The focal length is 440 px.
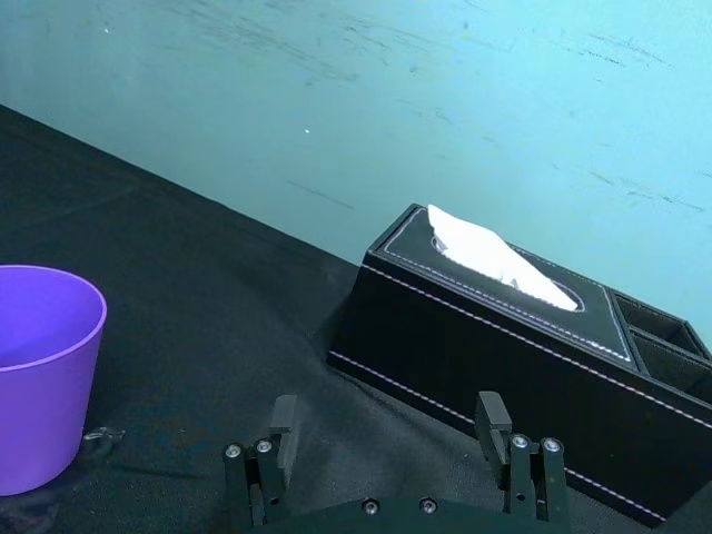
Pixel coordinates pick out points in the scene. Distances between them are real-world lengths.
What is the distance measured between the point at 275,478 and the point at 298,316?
0.21 meters

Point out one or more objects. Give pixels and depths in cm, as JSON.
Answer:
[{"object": "purple cup", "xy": [41, 375], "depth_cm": 15.0}]

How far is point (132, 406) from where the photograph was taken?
238mm

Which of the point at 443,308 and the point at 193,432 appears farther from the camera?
the point at 443,308

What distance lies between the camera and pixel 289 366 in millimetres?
301

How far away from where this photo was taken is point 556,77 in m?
0.55

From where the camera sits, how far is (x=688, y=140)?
0.53 metres

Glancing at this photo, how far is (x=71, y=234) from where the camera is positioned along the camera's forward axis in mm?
352

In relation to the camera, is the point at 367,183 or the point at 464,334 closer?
the point at 464,334

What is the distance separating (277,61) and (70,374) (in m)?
0.62

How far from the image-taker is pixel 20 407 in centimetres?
15.4

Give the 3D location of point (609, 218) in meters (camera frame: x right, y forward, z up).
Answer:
(0.337, 0.590, 0.075)

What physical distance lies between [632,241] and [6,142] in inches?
29.63

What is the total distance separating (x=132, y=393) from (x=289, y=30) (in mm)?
587

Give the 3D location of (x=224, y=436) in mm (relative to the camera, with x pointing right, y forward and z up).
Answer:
(-75, 240, -89)

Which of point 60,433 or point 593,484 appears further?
point 593,484

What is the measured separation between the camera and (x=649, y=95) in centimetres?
52.5

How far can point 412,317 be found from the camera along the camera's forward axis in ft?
0.91
